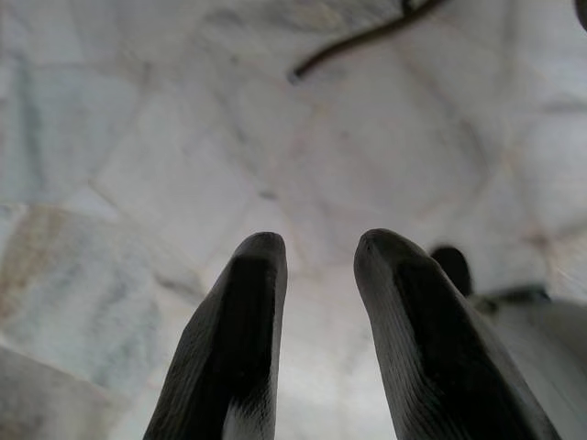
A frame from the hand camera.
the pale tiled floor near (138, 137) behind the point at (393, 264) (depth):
737 millimetres
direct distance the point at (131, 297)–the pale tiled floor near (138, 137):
339 millimetres
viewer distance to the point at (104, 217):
806 millimetres
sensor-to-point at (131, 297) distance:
763 millimetres
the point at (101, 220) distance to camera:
807 millimetres
